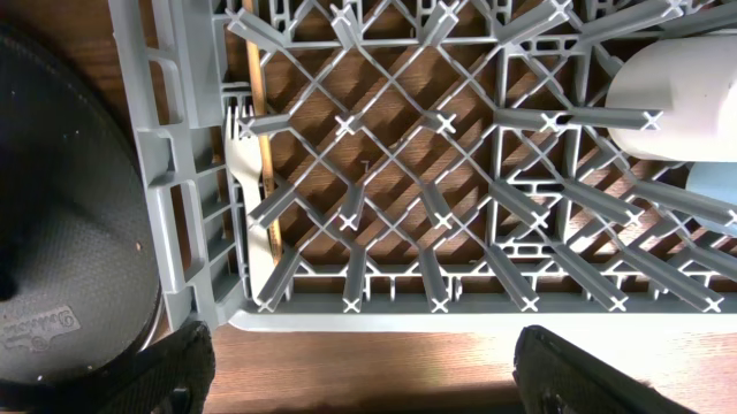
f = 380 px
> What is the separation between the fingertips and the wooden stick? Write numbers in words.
nine inches
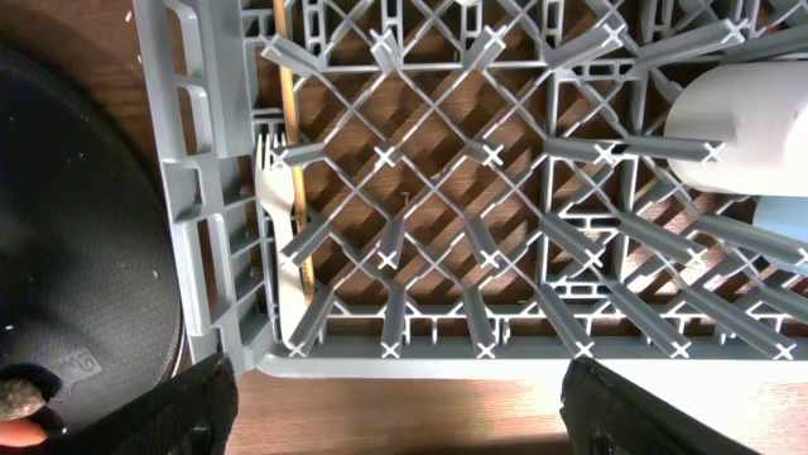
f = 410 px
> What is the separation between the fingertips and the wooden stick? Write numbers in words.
nine inches
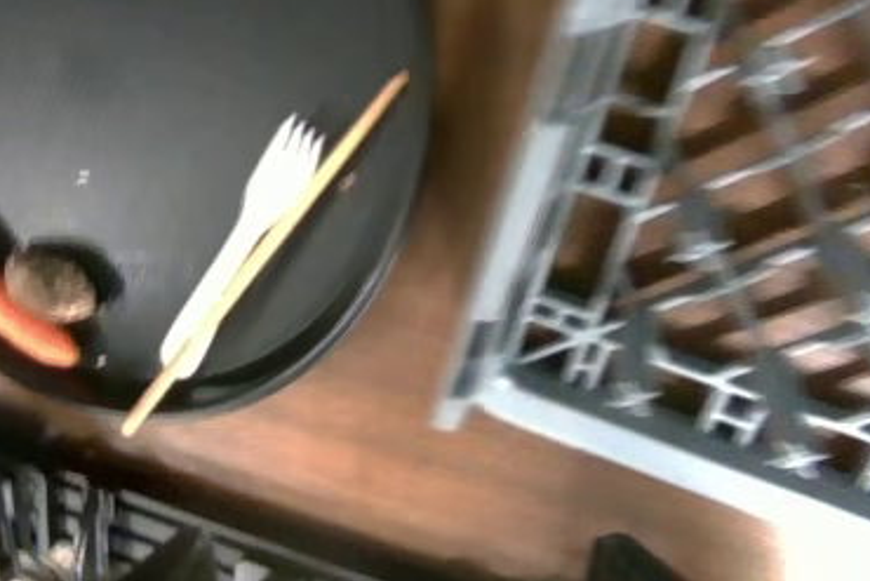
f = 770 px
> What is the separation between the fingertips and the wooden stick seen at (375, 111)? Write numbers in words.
ten inches
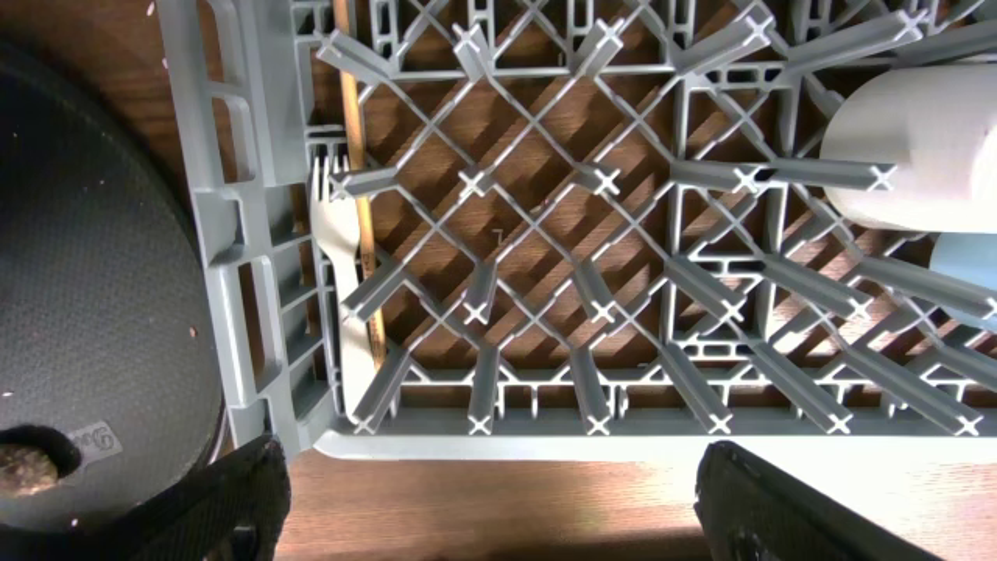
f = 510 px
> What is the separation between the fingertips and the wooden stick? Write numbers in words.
eight inches
